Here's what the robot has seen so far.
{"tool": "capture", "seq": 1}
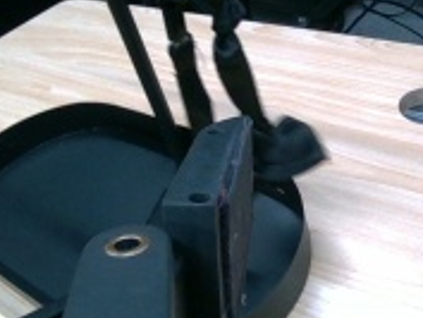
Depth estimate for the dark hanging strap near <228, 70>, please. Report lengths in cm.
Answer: Around 25.7 centimetres
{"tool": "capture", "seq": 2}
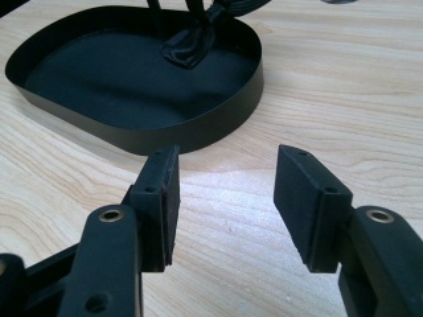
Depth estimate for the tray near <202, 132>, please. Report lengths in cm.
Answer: Around 20.0 centimetres
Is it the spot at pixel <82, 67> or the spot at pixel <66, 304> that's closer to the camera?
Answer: The spot at pixel <66, 304>
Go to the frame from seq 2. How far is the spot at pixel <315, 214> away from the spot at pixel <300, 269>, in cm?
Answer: Around 8.5 centimetres
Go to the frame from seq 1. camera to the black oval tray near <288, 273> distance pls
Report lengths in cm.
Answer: Around 28.0 centimetres
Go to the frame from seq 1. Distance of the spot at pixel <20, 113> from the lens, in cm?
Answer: Around 54.5 centimetres
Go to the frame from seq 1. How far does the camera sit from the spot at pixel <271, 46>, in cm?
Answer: Around 52.2 centimetres
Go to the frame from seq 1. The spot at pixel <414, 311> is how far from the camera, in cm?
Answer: Around 27.1 centimetres
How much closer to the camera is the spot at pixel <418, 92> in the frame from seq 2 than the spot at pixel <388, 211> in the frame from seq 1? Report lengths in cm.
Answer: 11.9 centimetres
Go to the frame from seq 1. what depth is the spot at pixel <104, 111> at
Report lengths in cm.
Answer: Around 46.2 centimetres
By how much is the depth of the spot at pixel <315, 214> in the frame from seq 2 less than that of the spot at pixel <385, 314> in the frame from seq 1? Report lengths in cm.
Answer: 19.9 centimetres
